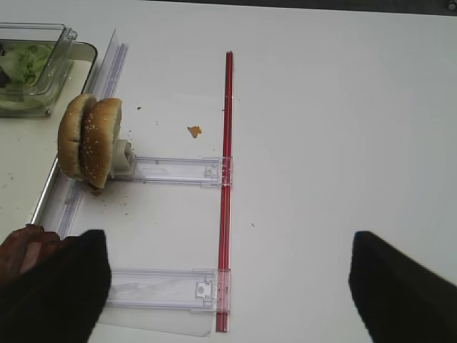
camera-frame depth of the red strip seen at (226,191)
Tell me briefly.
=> 395 millimeters or so.
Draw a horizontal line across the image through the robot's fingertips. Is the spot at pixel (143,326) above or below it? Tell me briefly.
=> The spot at pixel (143,326) appears below the robot's fingertips in the image.
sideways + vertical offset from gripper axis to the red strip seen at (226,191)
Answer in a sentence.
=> Go 3 millimeters left and 103 millimeters down.
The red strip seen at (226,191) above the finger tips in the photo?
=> Yes.
